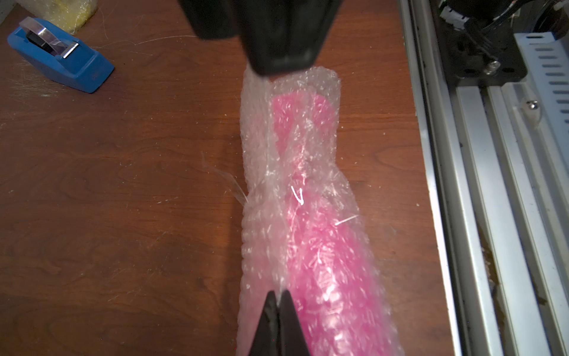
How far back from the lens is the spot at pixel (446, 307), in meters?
0.152 m
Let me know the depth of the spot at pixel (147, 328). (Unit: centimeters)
16.9 cm
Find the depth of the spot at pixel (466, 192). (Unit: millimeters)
179 mm
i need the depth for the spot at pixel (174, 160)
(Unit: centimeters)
22.0 cm
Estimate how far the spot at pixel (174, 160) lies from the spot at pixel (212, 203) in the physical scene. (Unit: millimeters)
68 mm
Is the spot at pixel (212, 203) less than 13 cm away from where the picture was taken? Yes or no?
no
